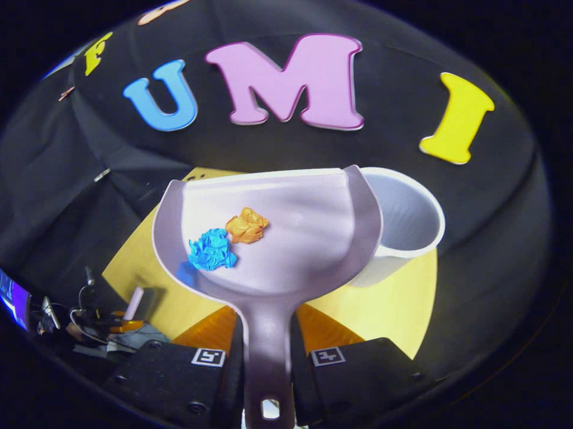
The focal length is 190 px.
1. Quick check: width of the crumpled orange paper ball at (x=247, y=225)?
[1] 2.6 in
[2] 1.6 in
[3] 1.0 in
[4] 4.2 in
[2] 1.6 in
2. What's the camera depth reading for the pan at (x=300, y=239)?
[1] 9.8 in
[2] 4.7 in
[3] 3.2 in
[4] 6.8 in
[4] 6.8 in
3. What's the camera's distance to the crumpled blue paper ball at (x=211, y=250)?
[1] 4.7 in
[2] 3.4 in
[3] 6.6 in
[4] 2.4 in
[3] 6.6 in
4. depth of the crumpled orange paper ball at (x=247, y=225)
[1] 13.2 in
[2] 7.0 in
[2] 7.0 in
